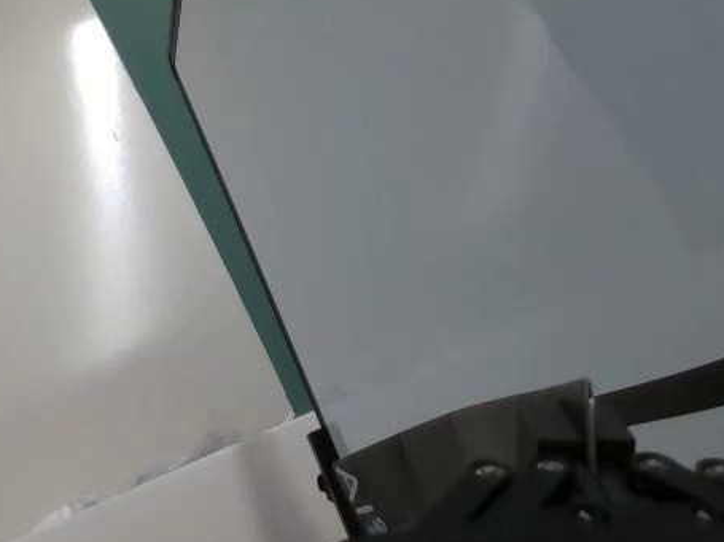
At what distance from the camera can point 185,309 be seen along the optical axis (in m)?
1.309

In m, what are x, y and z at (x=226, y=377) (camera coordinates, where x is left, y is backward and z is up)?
(0.178, -1.263, -0.141)

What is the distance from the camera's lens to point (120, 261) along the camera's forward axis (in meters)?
1.335

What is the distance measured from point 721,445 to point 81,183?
118.1 centimetres

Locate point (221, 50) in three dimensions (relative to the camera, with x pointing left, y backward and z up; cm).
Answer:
(11.4, -77.8, 17.9)

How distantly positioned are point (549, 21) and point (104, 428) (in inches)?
38.55

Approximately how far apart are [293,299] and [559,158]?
49.0cm

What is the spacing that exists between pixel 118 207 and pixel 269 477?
50.8cm

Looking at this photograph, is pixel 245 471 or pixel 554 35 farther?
pixel 245 471

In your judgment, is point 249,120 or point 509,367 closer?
point 509,367

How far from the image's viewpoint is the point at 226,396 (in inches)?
49.13

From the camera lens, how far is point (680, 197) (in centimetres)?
33.0

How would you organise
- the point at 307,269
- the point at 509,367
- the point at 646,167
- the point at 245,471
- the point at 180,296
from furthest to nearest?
the point at 180,296 → the point at 245,471 → the point at 307,269 → the point at 509,367 → the point at 646,167

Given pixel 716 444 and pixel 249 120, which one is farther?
pixel 249 120

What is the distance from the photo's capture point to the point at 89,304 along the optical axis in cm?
129.4

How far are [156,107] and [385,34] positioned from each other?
106.4 centimetres

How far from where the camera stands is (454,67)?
1.439 ft

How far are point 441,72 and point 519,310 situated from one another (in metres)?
0.119

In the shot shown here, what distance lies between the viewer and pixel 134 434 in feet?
3.960

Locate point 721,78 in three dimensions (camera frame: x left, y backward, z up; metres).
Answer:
(-0.107, -0.294, 0.057)

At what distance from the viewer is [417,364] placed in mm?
618

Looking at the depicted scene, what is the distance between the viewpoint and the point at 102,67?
1.503 metres

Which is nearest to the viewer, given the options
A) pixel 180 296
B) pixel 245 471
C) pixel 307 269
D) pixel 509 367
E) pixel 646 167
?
pixel 646 167
